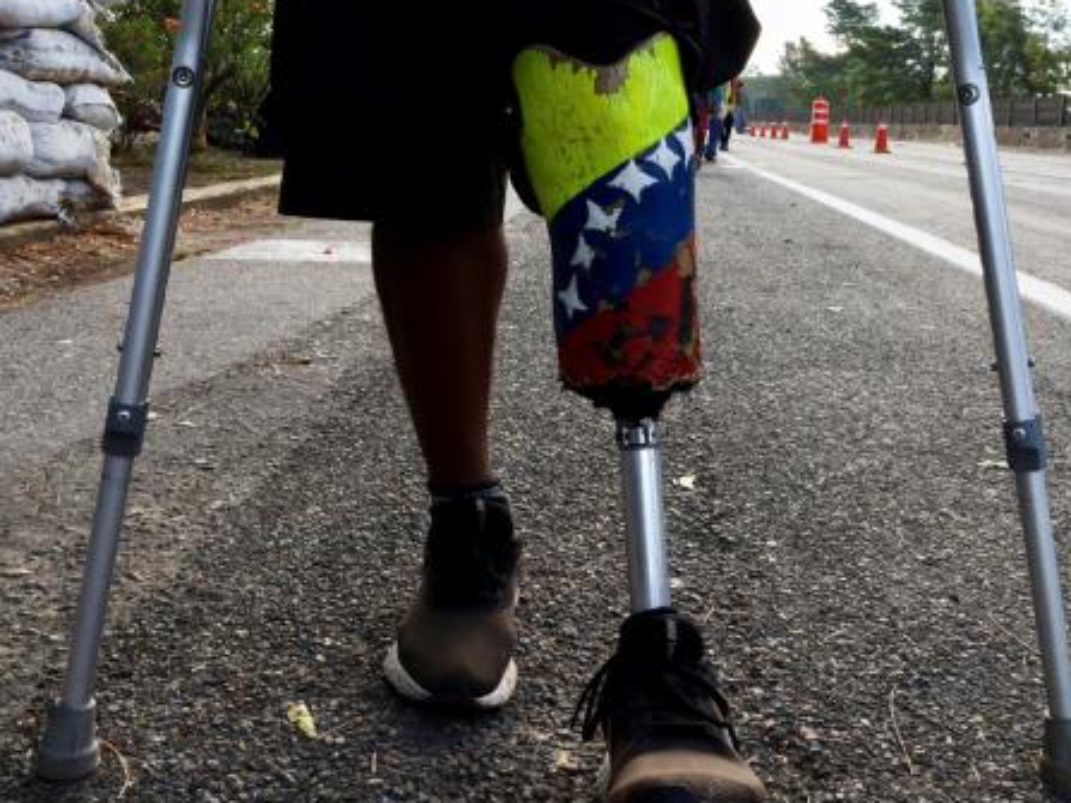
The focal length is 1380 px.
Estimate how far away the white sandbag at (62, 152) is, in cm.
649.4
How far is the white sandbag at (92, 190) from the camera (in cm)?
683.2
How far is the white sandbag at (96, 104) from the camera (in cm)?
693.8
